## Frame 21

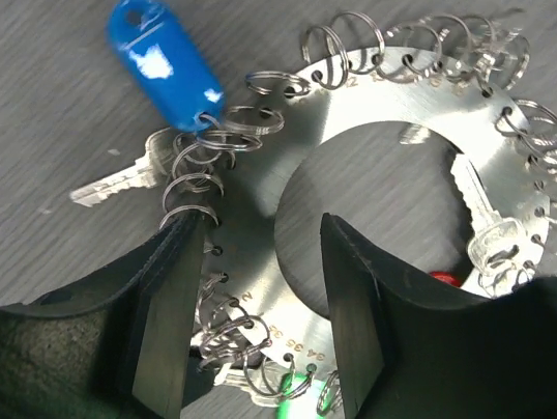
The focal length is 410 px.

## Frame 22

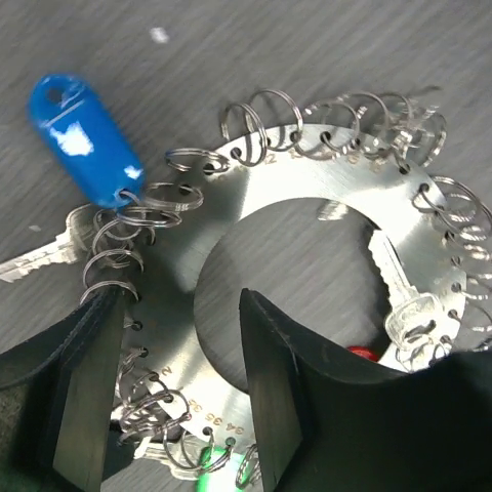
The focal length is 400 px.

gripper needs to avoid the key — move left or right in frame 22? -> right
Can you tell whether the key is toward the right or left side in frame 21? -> left
